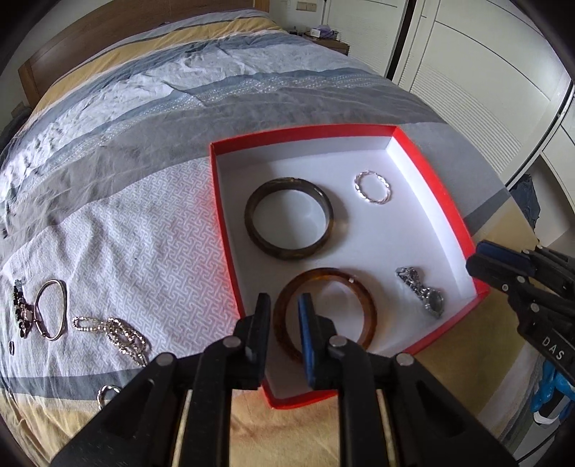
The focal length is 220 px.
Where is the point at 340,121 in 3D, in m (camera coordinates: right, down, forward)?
(0.074, -0.160, 0.256)

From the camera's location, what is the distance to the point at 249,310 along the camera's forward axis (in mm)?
147

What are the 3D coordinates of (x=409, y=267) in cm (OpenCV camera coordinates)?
(11.1, 2.3, 17.3)

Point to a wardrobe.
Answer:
[484, 89]

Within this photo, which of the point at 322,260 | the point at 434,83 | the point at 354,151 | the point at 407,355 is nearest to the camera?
the point at 407,355

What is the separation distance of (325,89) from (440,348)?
0.423 metres

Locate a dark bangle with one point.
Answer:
[289, 217]

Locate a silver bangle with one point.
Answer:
[51, 308]

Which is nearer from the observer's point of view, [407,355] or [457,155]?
[407,355]

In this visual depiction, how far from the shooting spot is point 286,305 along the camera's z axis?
15.1cm

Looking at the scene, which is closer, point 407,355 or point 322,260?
point 407,355

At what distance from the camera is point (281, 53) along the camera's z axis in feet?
1.534

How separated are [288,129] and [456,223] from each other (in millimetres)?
183

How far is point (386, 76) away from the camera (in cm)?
97.9

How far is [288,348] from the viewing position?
0.447 feet

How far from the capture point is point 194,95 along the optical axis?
0.300 m

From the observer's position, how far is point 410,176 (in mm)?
212

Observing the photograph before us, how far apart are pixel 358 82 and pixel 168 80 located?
43.3 cm

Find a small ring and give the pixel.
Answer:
(106, 393)

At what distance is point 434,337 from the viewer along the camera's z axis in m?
0.116

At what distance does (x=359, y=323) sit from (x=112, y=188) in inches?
11.28

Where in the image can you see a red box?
(230, 251)

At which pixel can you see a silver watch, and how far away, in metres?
(422,291), 0.164 metres
